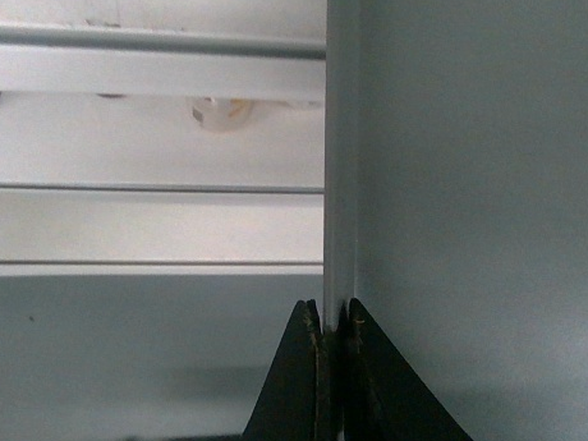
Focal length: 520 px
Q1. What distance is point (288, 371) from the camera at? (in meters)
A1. 0.078 m.

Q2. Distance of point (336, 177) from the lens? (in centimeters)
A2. 10.1 cm.

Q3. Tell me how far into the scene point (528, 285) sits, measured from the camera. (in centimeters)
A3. 11.3 cm.

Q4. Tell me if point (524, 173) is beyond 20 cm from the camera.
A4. No.

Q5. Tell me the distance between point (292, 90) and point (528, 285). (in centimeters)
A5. 16.3 cm.

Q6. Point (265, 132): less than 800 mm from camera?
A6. Yes.

